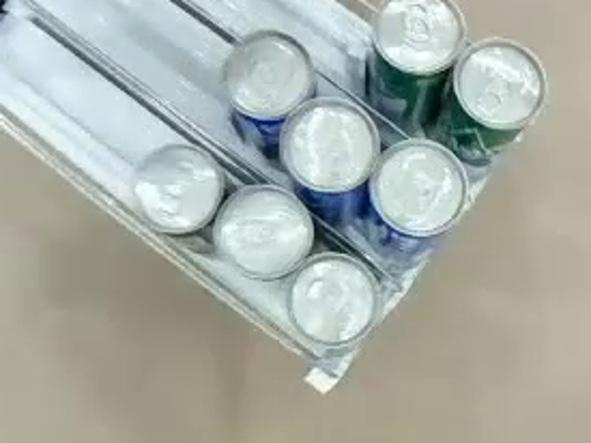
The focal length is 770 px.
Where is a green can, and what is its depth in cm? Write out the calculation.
Pixel: (417, 24)
Edge pixels: (372, 40), (447, 71)
Size in the image = sqrt((447 - 372)**2 + (71 - 40)**2) = 81 px
True size ~ 4.5 cm
Distance = focal length * true size / size in the image = 770 * 4.5 / 81 = 42.8 cm
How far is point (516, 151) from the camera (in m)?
0.548
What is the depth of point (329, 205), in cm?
43.3
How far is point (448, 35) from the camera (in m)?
0.408
